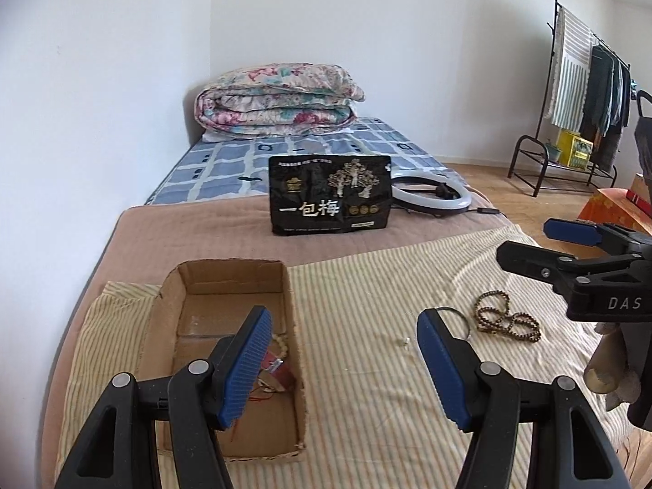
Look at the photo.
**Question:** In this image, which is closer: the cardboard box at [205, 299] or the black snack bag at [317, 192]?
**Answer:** cardboard box

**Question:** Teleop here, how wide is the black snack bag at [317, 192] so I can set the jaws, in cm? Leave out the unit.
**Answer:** 14.7

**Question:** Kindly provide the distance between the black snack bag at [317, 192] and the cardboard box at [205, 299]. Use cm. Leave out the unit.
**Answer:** 27.3

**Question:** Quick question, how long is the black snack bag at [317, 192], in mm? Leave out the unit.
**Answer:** 232

